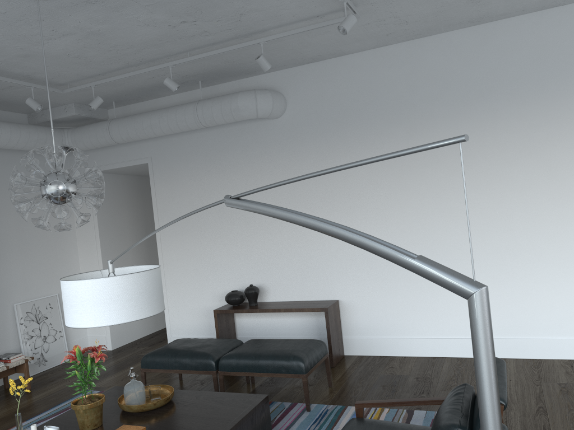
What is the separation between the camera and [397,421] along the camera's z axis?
369cm

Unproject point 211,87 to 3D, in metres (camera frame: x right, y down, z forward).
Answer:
(-0.91, -1.53, 5.95)

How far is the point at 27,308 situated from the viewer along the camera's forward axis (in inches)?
239

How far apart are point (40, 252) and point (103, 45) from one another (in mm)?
3267

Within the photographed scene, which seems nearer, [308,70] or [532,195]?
[532,195]

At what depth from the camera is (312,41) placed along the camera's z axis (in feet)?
15.5

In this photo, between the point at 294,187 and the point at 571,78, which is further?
the point at 294,187

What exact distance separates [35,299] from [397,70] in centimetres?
507

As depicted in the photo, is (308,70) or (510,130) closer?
(510,130)

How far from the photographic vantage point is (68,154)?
22.6 ft

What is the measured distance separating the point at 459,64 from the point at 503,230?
167cm

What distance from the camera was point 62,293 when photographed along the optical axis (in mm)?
2135

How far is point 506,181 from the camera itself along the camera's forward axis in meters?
4.74

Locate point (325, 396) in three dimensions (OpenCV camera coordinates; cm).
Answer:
(34, 159, 435)

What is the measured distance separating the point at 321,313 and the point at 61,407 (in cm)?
276

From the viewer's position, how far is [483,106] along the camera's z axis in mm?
4781

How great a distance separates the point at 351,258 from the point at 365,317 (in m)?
0.65

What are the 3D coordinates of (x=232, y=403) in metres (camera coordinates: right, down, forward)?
(-0.36, 1.27, 3.34)

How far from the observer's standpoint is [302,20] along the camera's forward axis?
418 centimetres

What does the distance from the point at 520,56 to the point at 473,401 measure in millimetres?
3344

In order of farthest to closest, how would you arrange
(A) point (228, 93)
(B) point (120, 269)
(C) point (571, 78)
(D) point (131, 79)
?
(A) point (228, 93) > (D) point (131, 79) > (C) point (571, 78) > (B) point (120, 269)

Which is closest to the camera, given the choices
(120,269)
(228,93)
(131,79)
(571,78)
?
(120,269)

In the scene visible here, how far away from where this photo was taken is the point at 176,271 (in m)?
6.28
